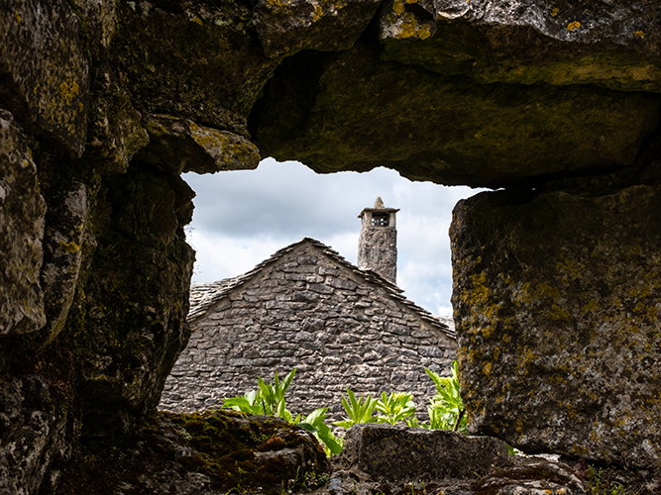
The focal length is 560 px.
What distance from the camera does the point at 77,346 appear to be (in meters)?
1.89

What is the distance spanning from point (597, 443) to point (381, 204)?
2525cm

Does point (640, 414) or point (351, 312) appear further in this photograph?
point (351, 312)

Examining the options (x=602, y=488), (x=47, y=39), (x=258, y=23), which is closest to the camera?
(x=47, y=39)

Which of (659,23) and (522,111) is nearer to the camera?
(659,23)

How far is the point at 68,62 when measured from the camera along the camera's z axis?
1.52m

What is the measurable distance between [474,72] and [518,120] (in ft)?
1.73

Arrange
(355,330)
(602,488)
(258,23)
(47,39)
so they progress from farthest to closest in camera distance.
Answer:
1. (355,330)
2. (602,488)
3. (258,23)
4. (47,39)

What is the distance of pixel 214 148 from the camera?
2.07 meters

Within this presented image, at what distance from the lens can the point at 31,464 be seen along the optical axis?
1.41m

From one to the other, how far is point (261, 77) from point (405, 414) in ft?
22.9

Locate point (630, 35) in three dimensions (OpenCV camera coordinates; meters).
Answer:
(1.11, -0.78, 2.06)

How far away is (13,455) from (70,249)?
54 cm

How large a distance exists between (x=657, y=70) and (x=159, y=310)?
2210 millimetres

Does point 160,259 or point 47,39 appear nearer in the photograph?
point 47,39

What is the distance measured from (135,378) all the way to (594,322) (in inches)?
82.8

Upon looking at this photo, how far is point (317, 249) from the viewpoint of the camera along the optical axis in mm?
10358

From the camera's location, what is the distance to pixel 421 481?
2.59 metres

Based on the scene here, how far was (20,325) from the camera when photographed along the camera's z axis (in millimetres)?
1273

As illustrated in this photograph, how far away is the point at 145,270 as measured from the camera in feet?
7.36

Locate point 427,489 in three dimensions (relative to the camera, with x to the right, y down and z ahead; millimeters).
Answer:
(435, 1086, 2502)

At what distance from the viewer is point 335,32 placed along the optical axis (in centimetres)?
206

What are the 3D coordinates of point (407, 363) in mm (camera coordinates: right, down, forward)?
(1363, 2054, 9842)
